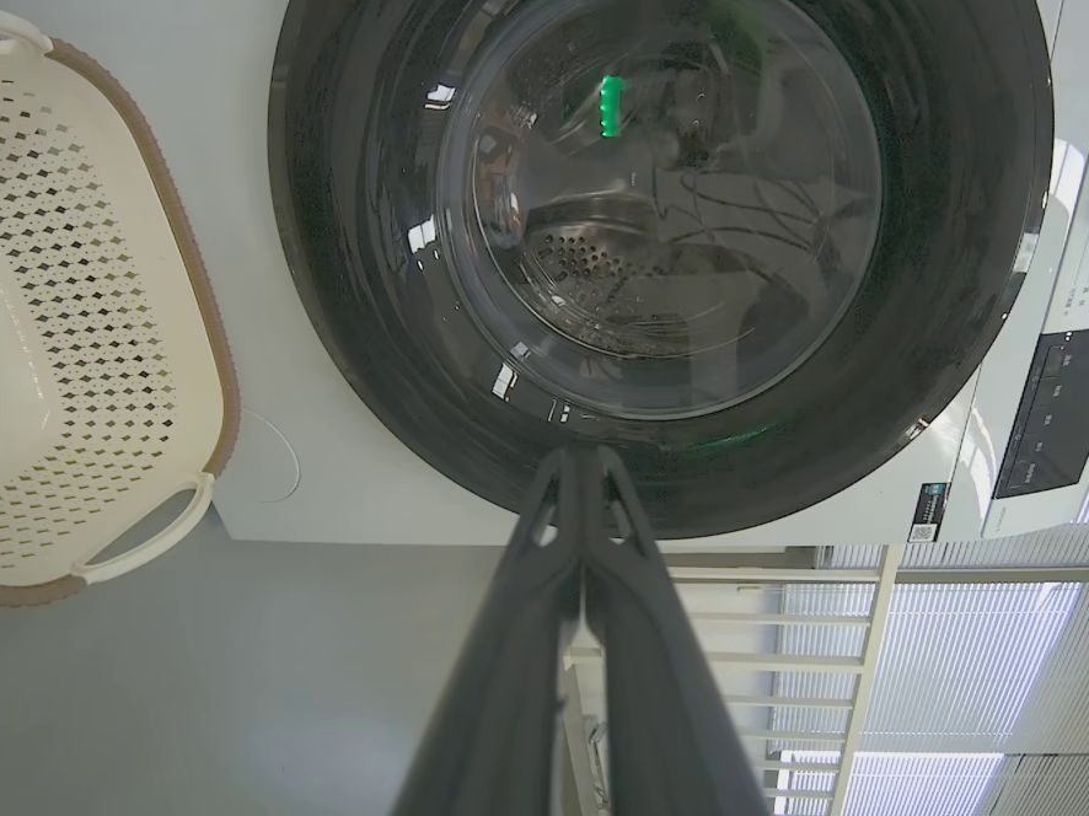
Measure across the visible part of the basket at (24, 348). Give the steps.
True span: about 28.5 cm
Endpoints: (24, 21), (24, 604)
Span in pixels = 604 - 21 = 583 px
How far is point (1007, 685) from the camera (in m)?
1.661
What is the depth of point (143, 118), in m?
0.357
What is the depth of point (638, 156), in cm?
37.5
